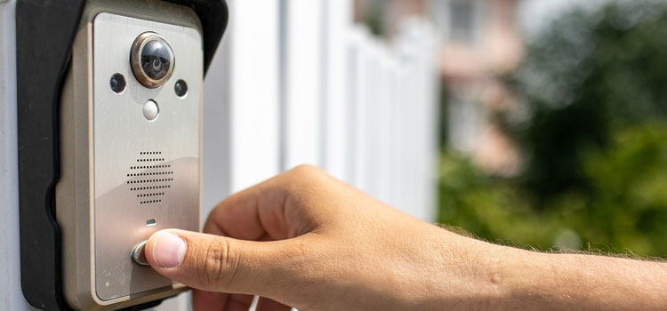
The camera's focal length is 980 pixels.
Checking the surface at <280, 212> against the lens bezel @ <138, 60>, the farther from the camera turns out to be the surface at <280, 212>.
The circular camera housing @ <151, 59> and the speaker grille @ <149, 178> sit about 0.052 metres from each other.
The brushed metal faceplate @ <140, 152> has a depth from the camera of 0.425 metres.
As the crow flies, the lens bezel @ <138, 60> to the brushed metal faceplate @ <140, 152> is 0.040 metres.
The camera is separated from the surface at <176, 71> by 0.437 metres.
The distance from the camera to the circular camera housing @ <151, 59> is 0.421 metres.
